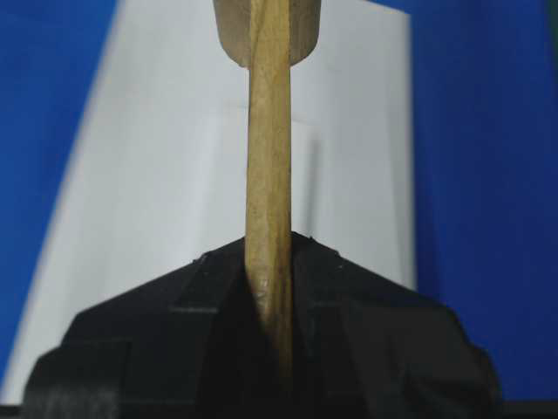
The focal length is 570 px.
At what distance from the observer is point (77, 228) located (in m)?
0.327

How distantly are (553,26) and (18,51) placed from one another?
0.440 metres

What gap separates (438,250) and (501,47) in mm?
215

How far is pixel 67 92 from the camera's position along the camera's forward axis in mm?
365

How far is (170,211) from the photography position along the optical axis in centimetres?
34.4

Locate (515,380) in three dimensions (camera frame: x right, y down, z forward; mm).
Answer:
(148, 100, 349)

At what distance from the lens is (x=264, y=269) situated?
0.384 ft

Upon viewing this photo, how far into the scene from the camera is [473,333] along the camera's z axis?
1.177ft

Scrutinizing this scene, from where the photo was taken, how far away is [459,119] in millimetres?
440

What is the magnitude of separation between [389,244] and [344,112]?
10.7 cm

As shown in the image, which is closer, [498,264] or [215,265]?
[215,265]

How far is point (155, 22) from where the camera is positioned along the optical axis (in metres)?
0.410

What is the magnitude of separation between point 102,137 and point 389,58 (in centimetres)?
23.4

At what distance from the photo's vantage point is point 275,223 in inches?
4.74

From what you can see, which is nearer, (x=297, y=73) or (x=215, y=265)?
(x=215, y=265)

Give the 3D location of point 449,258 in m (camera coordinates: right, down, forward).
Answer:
(0.117, 0.028, 0.380)

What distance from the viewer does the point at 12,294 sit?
303 millimetres

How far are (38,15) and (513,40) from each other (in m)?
0.385

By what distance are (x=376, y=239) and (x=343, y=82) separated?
130 mm

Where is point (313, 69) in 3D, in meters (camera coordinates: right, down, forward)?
(0.029, -0.112, 0.428)

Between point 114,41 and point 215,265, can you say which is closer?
point 215,265
